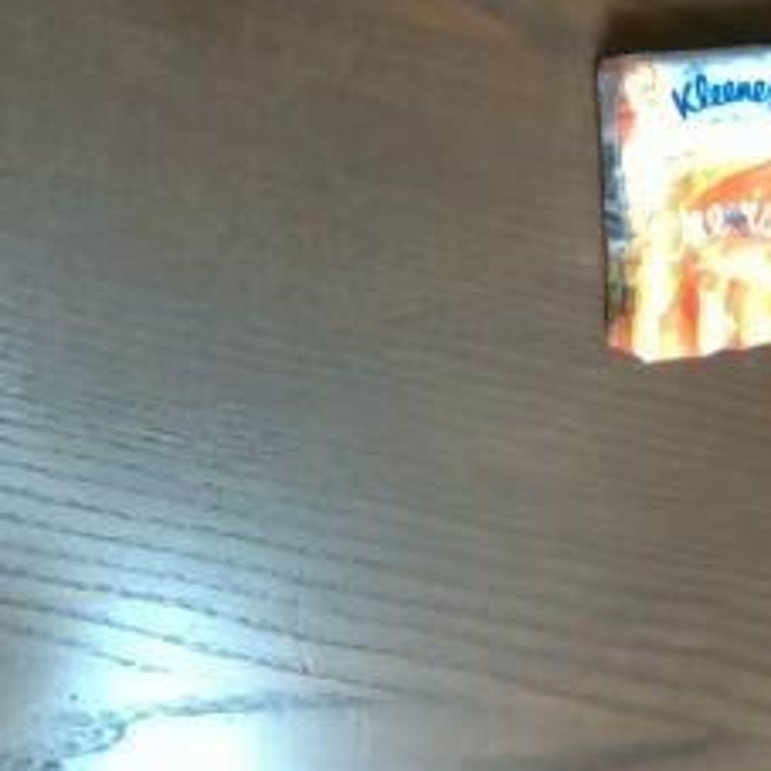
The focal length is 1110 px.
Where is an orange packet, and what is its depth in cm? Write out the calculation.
Pixel: (714, 117)
Edges: (713, 53), (726, 348)
Size in pixels = sqrt((726 - 713)**2 + (348 - 53)**2) = 295 px
Actual size ~ 7.2 cm
Distance = focal length * actual size / size in pixels = 1110 * 7.2 / 295 = 27.1 cm
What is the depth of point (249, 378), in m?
0.28
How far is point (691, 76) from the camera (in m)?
0.26
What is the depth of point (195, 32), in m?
0.26
